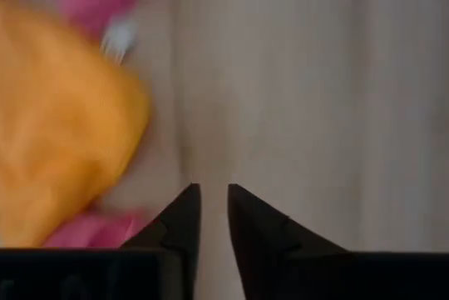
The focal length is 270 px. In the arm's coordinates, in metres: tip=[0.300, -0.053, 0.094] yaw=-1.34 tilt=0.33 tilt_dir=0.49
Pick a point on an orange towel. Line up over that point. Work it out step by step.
Orange towel: at (37, 109)
Spot straight below the gripper: (219, 173)
Gap right in the picture: about -0.129 m
Gap up in the picture: about 0.048 m
Picture right, in the arm's axes = (cos(yaw), sin(yaw)) = (cos(-1.34), sin(-1.34)) = (0.229, -0.973)
Picture up, in the arm's axes = (-sin(yaw), cos(yaw)) = (0.973, 0.229)
Move = gap right * picture right + gap up * picture up = -0.129 * (0.229, -0.973) + 0.048 * (0.973, 0.229) = (0.017, 0.137) m
New position = tip + move = (0.300, -0.053) + (0.017, 0.137) = (0.317, 0.084) m
Length of the move = sqrt(0.017^2 + 0.137^2) = 0.138 m
Lined up to begin with (within 0.02 m)? 0.138 >= 0.02, so no
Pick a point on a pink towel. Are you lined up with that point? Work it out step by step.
Pink towel: at (95, 230)
Spot straight below the gripper: (219, 173)
Gap right in the picture: about -0.094 m
Gap up in the picture: about -0.043 m
Picture right, in the arm's axes = (cos(yaw), sin(yaw)) = (cos(-1.34), sin(-1.34)) = (0.229, -0.973)
Picture up, in the arm's axes = (-sin(yaw), cos(yaw)) = (0.973, 0.229)
Move = gap right * picture right + gap up * picture up = -0.094 * (0.229, -0.973) + (-0.043) * (0.973, 0.229) = (-0.063, 0.082) m
New position = tip + move = (0.300, -0.053) + (-0.063, 0.082) = (0.237, 0.029) m
Length of the move = sqrt((-0.063)^2 + 0.082^2) = 0.103 m
Lined up (within 0.02 m)? 0.103 >= 0.02, so no
